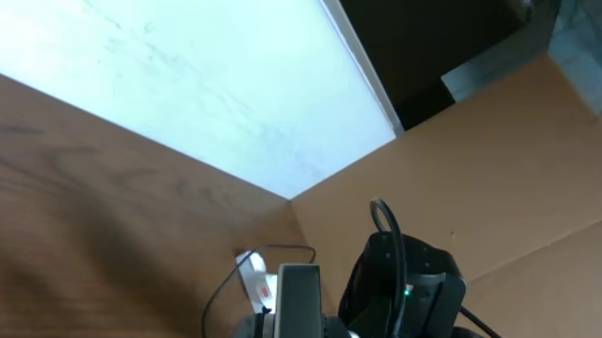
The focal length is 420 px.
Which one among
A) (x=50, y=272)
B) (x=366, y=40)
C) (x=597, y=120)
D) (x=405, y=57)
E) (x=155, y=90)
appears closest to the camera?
(x=50, y=272)

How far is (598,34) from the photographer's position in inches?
122.71

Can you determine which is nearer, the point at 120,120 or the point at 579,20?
the point at 120,120

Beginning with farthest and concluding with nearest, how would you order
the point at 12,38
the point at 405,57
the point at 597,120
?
the point at 597,120 > the point at 405,57 > the point at 12,38

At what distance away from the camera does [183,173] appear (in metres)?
0.775

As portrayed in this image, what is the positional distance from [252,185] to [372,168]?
1.124 feet

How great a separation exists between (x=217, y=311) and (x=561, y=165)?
83.6 centimetres

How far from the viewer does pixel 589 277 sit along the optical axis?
35.19 inches

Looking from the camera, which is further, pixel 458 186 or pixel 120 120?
pixel 458 186

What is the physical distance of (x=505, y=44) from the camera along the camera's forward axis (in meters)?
1.093

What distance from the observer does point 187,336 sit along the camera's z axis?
55.4 centimetres

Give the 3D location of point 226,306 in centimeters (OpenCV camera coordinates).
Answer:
(-12.0, 22.2, 67.5)

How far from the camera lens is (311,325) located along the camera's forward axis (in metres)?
0.083

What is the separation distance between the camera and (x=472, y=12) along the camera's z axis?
0.886 metres

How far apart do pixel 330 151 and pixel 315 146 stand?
0.075m

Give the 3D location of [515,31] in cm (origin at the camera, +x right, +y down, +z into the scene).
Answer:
(51.2, -32.7, 101.5)

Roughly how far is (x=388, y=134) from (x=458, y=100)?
202 mm

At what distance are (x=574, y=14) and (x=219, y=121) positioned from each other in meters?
3.512

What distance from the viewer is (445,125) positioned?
111.8cm

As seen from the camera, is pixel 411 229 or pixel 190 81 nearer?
pixel 190 81

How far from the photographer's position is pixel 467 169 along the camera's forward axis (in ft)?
3.493

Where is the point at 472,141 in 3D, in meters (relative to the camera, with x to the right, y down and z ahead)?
(0.437, -0.071, 1.077)

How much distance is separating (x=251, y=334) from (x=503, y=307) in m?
1.029
